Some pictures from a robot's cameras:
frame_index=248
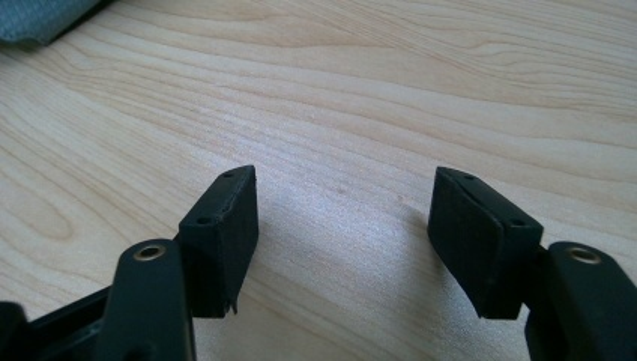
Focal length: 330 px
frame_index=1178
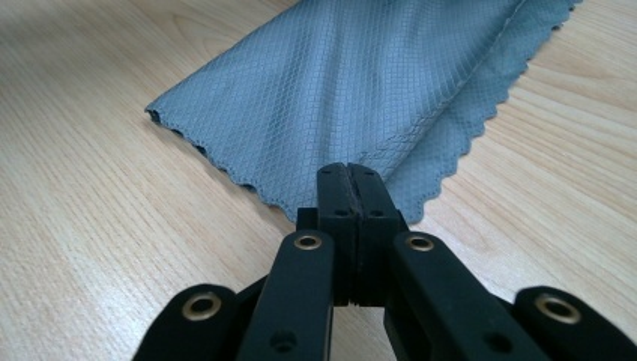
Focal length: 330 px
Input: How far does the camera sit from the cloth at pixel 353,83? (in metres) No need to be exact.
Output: Around 0.15 meters
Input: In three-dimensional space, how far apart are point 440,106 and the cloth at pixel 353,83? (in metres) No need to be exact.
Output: Around 0.04 meters
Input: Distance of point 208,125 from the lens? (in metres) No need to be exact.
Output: Around 0.13 meters
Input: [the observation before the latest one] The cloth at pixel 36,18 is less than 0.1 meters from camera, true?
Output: No
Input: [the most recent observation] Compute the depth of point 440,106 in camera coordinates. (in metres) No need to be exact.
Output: Around 0.15 meters
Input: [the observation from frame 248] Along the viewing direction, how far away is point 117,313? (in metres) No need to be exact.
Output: Around 0.05 meters
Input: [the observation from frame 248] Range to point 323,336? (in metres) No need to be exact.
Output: Around 0.09 meters
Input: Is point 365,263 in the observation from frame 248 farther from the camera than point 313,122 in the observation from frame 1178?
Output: No
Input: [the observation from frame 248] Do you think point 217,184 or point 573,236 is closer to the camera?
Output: Point 217,184
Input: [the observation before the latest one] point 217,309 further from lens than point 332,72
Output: No
